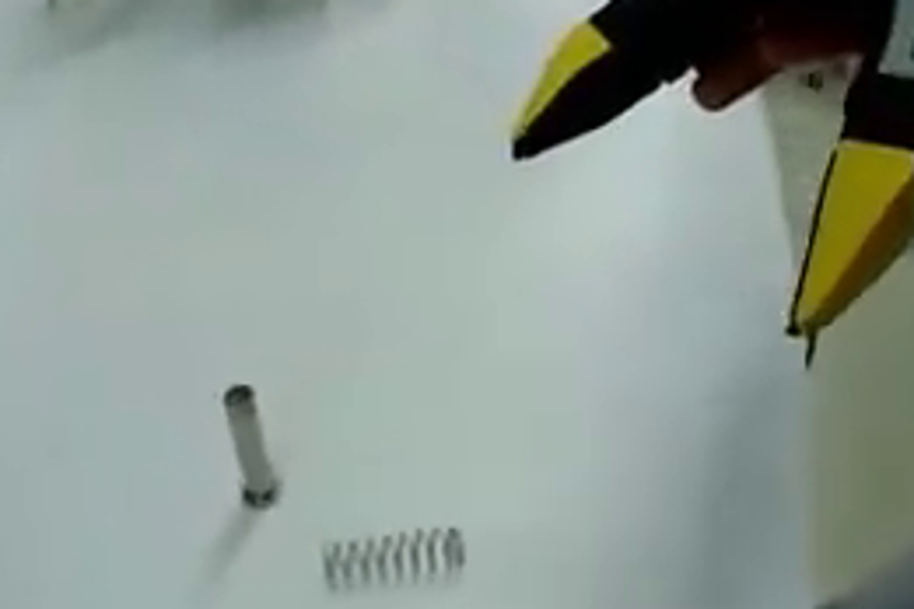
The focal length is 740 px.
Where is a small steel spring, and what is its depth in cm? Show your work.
Position in the image: (407, 558)
Edges: (322, 564), (462, 553)
Span in the image = √((462 - 322)² + (564 - 553)²) = 140 px
Physical span ≈ 5.3 cm
Distance from the camera = focal length · physical span / span in the image = 740 · 5.3 / 140 = 28.0 cm
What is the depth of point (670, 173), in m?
0.48
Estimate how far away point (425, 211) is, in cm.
44.5
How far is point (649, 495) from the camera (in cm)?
28.8
